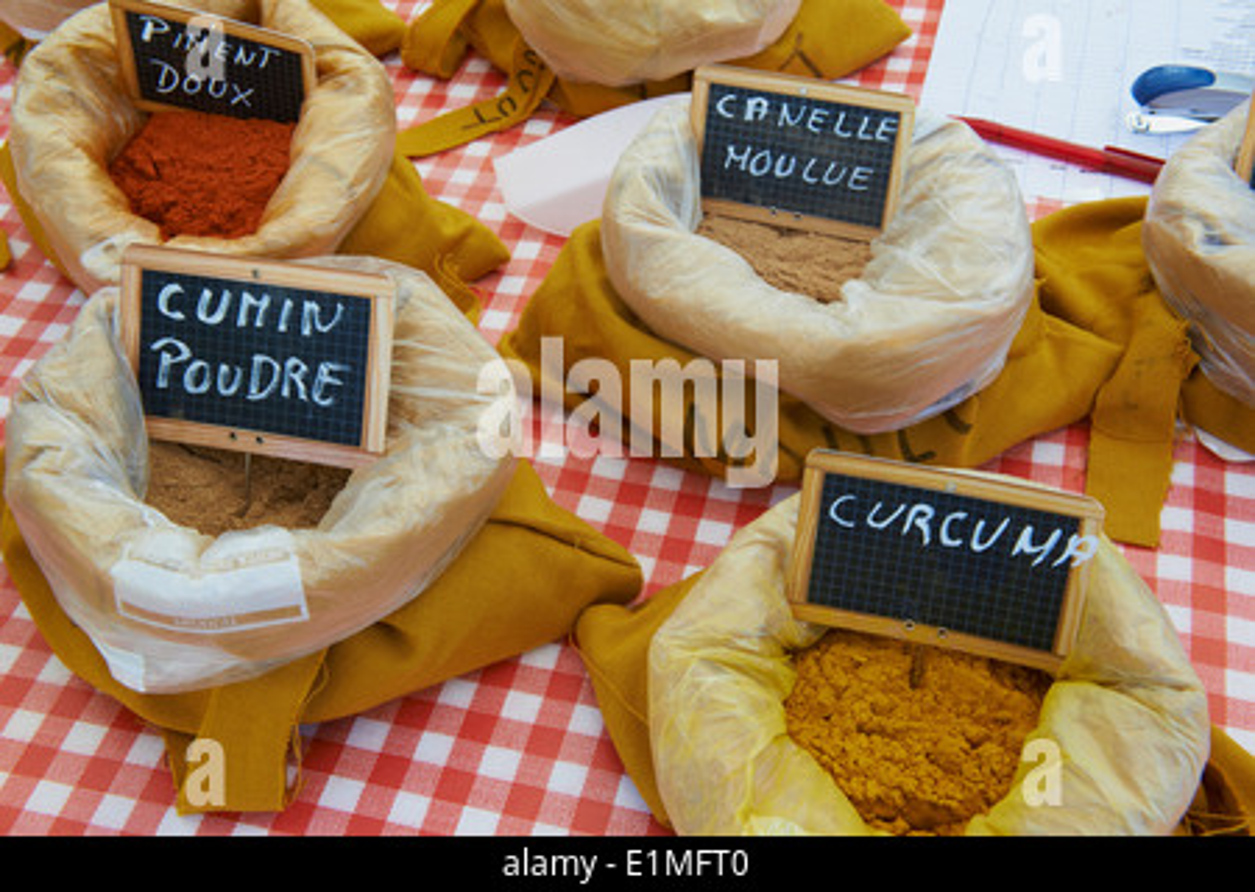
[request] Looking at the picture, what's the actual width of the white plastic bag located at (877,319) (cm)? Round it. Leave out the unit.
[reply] 23
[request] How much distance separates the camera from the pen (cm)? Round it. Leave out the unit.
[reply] 133
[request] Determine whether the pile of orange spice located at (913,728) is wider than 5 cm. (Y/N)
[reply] Y.
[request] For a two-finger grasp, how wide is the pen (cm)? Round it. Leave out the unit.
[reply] 1
